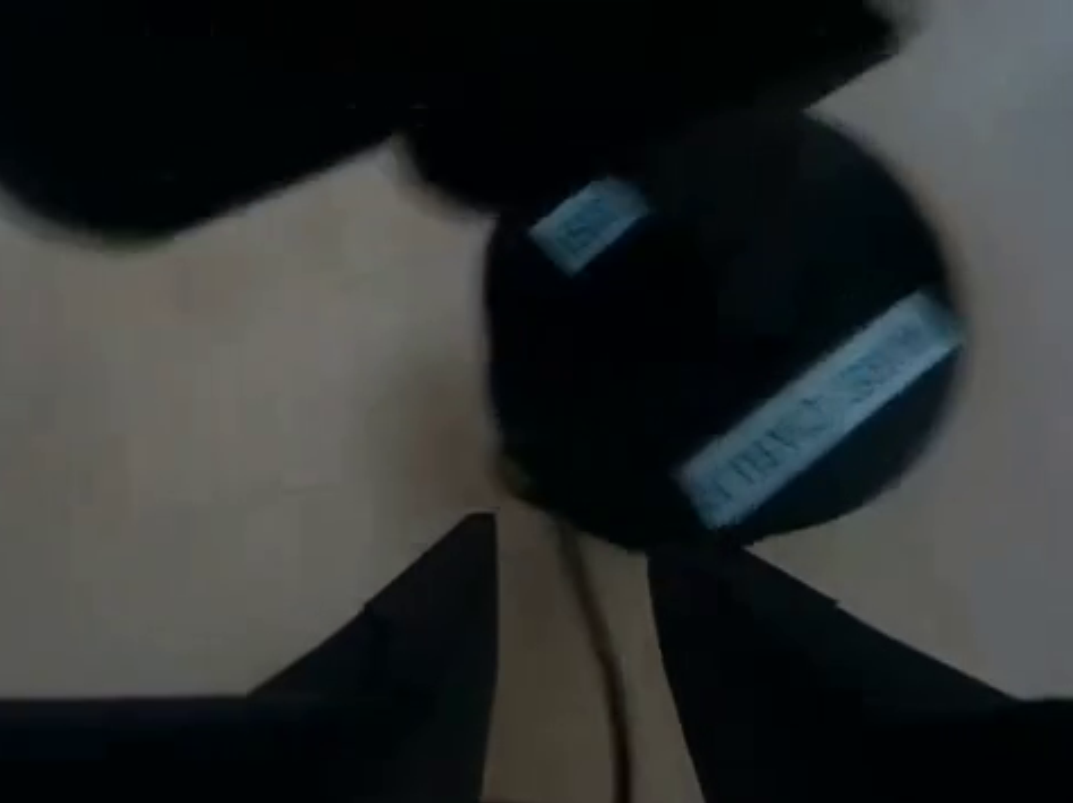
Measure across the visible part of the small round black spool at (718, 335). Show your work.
Actual span ≈ 6.5 cm
Endpoints: (495, 400), (943, 270)
Apparent span = √((943 − 495)² + (400 − 270)²) = 466 px
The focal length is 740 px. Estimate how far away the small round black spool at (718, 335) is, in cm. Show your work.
Depth = focal length × actual span ÷ apparent span = 740 × 6.5 ÷ 466 = 10.3 cm
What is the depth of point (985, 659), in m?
0.12
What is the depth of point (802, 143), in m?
0.11
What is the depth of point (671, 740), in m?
0.12
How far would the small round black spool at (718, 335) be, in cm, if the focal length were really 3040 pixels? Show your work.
Depth = focal length × actual span ÷ apparent span = 3040 × 6.5 ÷ 466 = 42.4 cm
